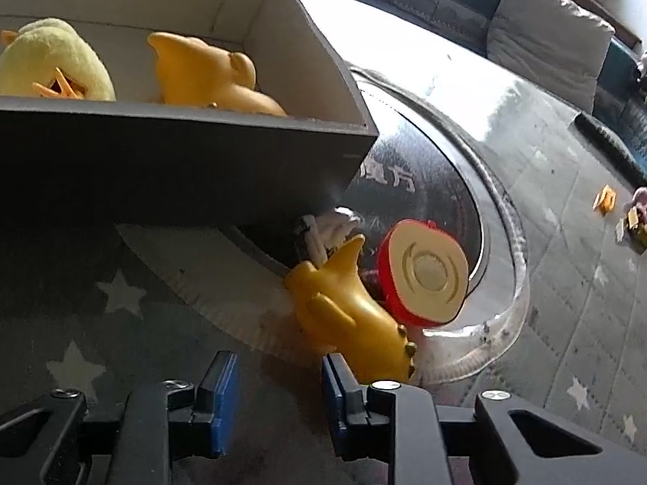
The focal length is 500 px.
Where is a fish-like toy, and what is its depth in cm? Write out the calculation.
Location: (348, 309)
Endpoints: (310, 342), (382, 308)
Size in pixels = √((382 − 310)² + (342 − 308)²) = 80 px
Actual size ≈ 3.4 cm
Depth = focal length × actual size / size in pixels = 500 × 3.4 / 80 = 21.2 cm
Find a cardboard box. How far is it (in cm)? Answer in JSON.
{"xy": [61, 167], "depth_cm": 18.3}
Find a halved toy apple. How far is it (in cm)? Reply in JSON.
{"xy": [422, 271], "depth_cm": 25.3}
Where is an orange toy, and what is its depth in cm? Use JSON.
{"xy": [209, 79], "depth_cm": 25.2}
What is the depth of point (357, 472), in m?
0.193
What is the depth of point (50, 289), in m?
0.194
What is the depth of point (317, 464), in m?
0.189
